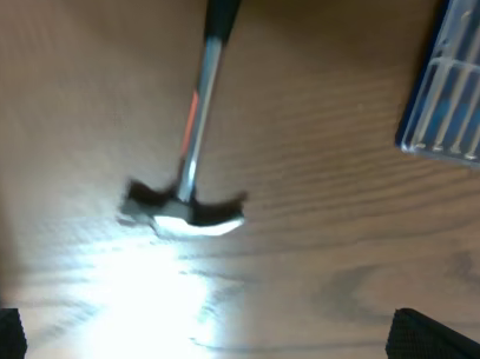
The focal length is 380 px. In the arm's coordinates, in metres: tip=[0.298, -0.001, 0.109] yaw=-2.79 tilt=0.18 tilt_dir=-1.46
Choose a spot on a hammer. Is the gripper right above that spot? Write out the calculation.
Hammer: at (168, 210)
Where the gripper would land: (194, 207)
Error right in the image ≈ -0.015 m
Error up in the image ≈ -0.001 m
Image right, in the arm's axes = (cos(yaw), sin(yaw)) = (cos(-2.79), sin(-2.79)) = (-0.939, -0.344)
Image up, in the arm's axes = (-sin(yaw), cos(yaw)) = (0.344, -0.939)
Move = error right × image right + error up × image up = -0.015 × (-0.939, -0.344) + (-0.001) × (0.344, -0.939) = (0.014, 0.006) m
New position = tip + move = (0.298, -0.001) + (0.014, 0.006) = (0.312, 0.005) m
Length of the move = √(0.014² + 0.006²) = 0.015 m
Lined up (within 0.02 m)? 0.015 < 0.02, so yes
